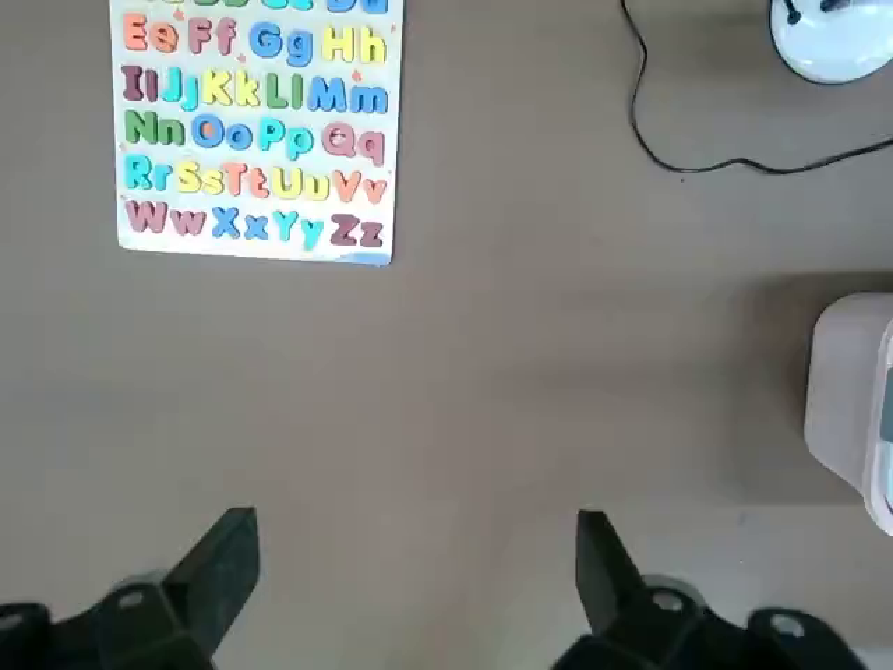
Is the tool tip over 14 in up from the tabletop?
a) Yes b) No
a)
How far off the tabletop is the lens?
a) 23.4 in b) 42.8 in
a)
